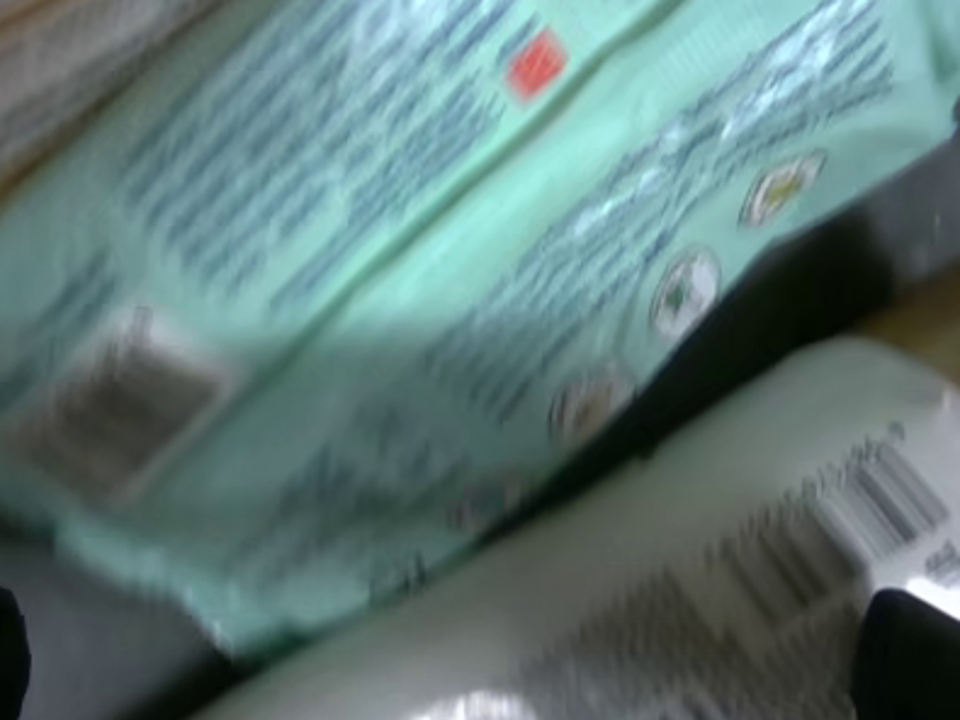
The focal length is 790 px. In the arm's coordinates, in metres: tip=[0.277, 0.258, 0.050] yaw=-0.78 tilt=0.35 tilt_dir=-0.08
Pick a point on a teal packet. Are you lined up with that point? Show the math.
Teal packet: at (261, 448)
Where the gripper would land: (391, 572)
Gap right in the picture ~ -0.018 m
Gap up in the picture ~ 0.022 m
Picture right, in the arm's axes = (cos(yaw), sin(yaw)) = (cos(-0.78), sin(-0.78)) = (0.711, -0.703)
Picture up, in the arm's axes = (-sin(yaw), cos(yaw)) = (0.703, 0.711)
Move = gap right * picture right + gap up * picture up = -0.018 * (0.711, -0.703) + 0.022 * (0.703, 0.711) = (0.003, 0.028) m
Target = tip + move = (0.277, 0.258) + (0.003, 0.028) = (0.280, 0.286) m
Length of the move = sqrt(0.003**2 + 0.028**2) = 0.028 m
Lined up (within 0.02 m)? 0.028 >= 0.02, so no
